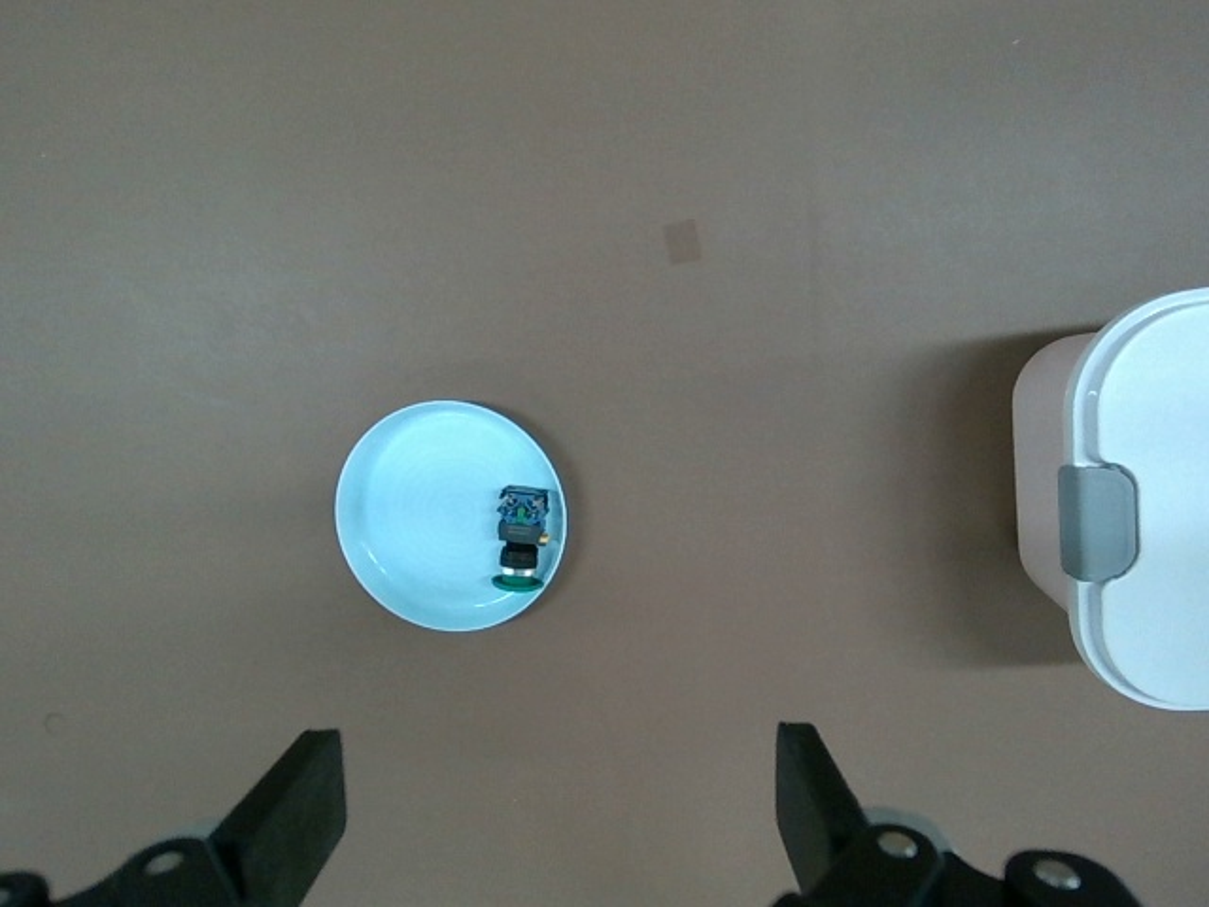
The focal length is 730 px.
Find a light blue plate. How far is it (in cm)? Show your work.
Pixel: (425, 473)
Edges: (451, 401), (451, 630)
Apparent size = 630 − 401 = 229 px
Real size ≈ 18.4 cm
Depth = focal length × real size ÷ apparent size = 730 × 18.4 ÷ 229 = 58.7 cm
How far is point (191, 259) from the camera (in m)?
0.580
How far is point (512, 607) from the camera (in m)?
0.583
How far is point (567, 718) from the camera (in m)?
0.609
